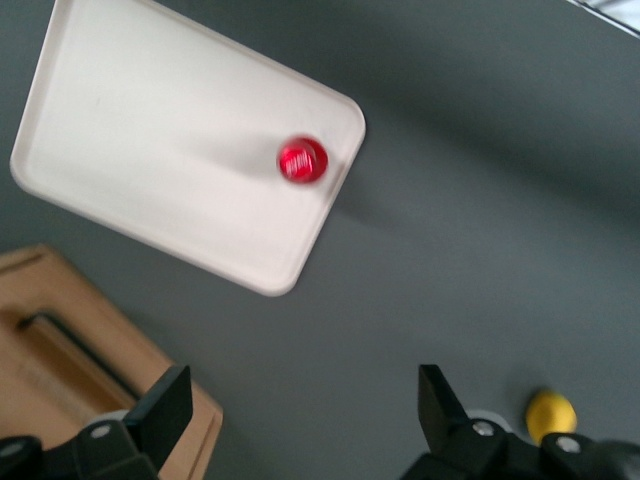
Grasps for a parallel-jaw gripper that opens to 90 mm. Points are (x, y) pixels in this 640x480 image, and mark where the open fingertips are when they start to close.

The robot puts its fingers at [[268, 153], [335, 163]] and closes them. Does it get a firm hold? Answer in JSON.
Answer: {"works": true}

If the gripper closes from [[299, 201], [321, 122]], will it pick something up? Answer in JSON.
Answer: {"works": true}

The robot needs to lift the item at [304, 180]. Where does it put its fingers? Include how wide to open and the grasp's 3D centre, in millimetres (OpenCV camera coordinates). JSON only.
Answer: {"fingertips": [[278, 136], [329, 183]], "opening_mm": 65, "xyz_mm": [-20, -76, 369]}

